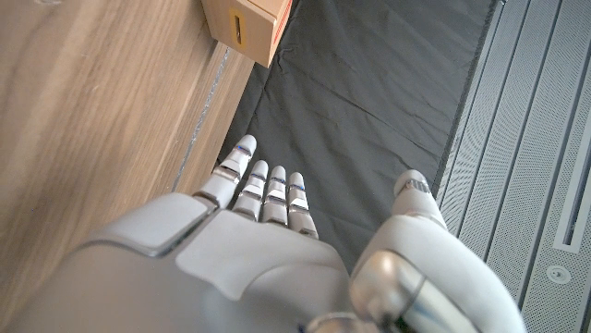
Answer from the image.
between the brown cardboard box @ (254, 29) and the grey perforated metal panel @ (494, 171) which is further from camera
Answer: grey perforated metal panel
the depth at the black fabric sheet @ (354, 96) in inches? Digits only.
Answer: 28.5
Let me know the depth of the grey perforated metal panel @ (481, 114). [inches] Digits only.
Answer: 51.9
